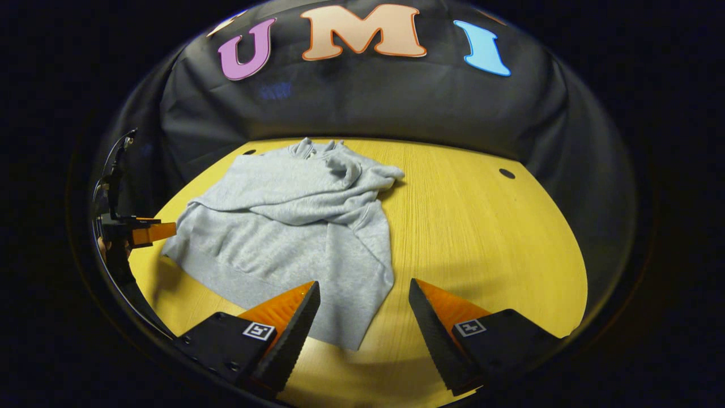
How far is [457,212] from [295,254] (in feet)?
0.890

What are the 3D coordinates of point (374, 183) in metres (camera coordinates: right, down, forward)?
(0.018, -0.046, 0.288)

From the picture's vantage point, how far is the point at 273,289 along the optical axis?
7.09 inches

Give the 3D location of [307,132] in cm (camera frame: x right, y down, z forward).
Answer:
(-19.5, -30.1, 56.6)

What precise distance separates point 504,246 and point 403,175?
0.764ft

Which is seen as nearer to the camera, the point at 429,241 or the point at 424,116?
the point at 429,241

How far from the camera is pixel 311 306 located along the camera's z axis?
115 millimetres

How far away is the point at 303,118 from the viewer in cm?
52.0

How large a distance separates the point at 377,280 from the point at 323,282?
6.2 centimetres

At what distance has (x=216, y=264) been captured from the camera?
0.192 meters

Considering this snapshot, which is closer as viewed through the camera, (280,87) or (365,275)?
(365,275)

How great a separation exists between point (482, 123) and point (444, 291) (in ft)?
1.834

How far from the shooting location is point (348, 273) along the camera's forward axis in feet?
0.663

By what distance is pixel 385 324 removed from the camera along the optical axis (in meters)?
0.156

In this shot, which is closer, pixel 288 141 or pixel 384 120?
pixel 384 120

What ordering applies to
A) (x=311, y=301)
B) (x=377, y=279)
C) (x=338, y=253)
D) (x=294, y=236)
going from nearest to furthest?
(x=311, y=301) → (x=377, y=279) → (x=338, y=253) → (x=294, y=236)

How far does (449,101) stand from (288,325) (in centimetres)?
60.6

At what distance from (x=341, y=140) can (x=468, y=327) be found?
1.934 feet

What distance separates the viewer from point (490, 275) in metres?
0.187

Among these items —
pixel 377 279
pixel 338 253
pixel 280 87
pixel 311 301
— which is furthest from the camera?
pixel 280 87

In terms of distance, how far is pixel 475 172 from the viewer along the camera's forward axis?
39.2 cm

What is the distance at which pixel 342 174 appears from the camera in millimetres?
295

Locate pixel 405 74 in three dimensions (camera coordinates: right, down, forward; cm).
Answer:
(12.1, -42.7, 36.6)
